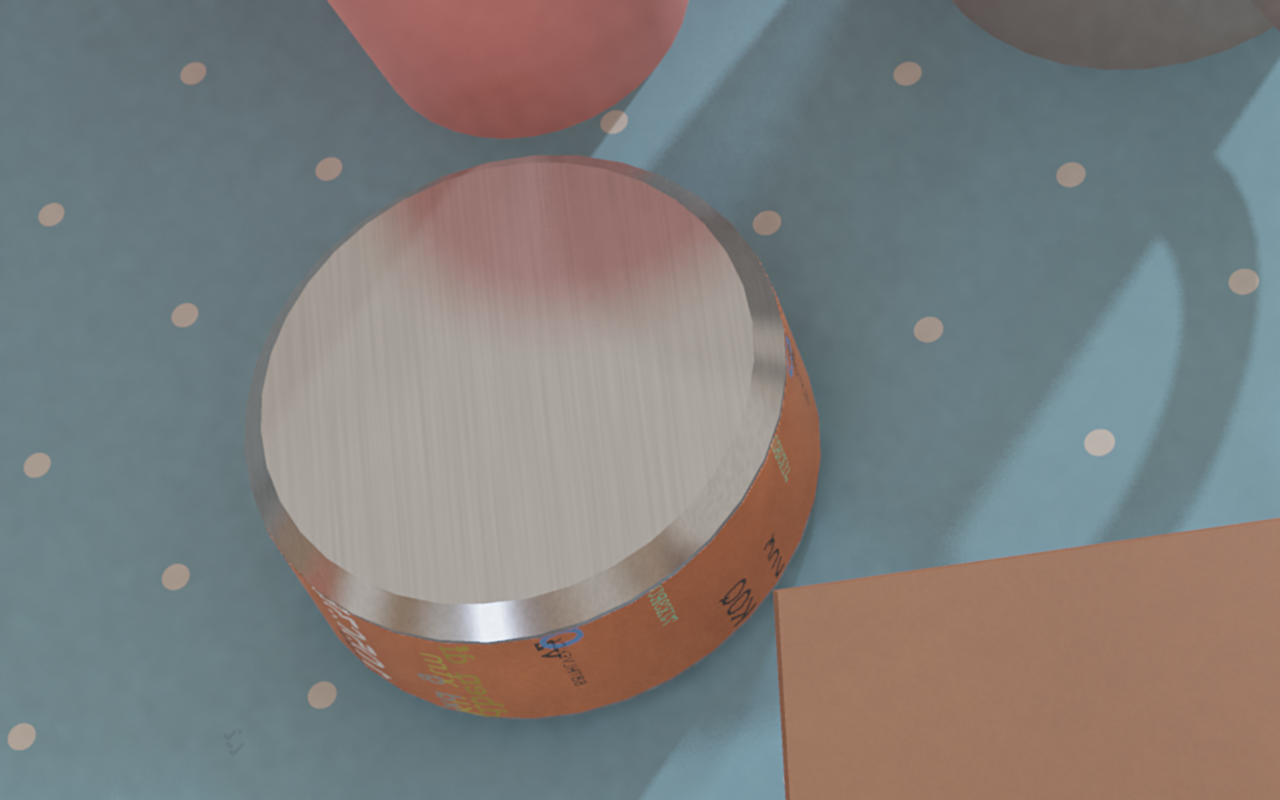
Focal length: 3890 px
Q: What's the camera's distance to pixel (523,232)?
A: 598mm
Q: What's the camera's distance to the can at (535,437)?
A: 579mm
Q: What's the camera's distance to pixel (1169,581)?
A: 527mm
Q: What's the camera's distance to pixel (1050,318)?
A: 609mm
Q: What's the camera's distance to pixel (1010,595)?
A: 532mm
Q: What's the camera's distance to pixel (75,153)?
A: 672mm
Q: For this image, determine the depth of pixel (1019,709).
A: 523mm
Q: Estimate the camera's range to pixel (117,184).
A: 667mm
